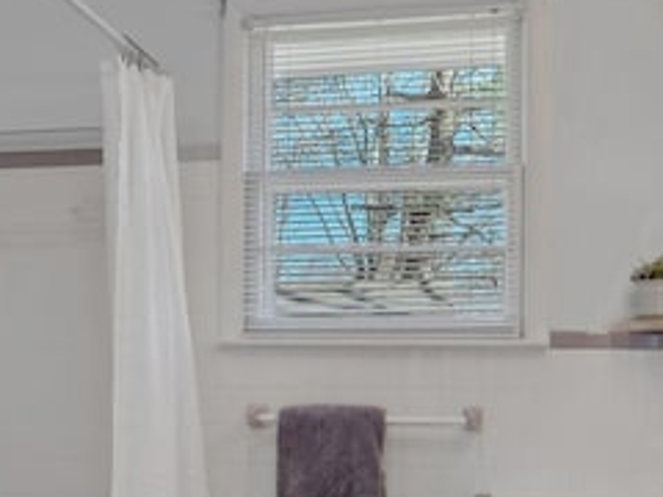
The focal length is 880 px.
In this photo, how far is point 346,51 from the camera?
2713 mm

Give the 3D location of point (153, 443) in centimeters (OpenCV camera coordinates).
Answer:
(-45, 49, 213)

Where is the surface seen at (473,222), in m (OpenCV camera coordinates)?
(0.41, -0.07, 2.61)

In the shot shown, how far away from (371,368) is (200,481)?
23.3 inches

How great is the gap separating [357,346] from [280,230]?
0.43m

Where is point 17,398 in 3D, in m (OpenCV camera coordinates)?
(-1.00, 0.48, 2.69)

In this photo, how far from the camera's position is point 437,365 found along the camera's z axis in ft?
8.29

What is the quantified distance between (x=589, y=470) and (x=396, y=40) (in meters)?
1.37

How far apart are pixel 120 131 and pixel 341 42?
0.79 metres

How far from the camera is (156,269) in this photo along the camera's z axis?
227 cm

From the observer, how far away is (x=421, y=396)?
8.27 feet

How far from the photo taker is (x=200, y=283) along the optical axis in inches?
104

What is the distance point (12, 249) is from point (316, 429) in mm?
1134

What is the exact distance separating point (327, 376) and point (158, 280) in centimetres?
60

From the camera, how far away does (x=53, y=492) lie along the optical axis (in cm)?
264

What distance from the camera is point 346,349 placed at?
8.42 feet

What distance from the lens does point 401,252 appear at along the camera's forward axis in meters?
2.63

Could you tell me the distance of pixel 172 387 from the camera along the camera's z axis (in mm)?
2261
